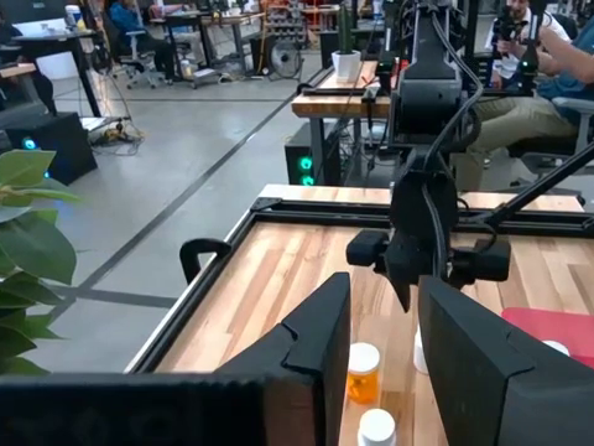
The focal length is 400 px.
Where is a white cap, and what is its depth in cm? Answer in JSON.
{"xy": [376, 425], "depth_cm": 40.7}
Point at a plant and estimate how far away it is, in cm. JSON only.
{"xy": [12, 249], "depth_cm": 16.8}
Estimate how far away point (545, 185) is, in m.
0.753
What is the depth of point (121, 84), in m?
5.897
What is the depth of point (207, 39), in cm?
590.9
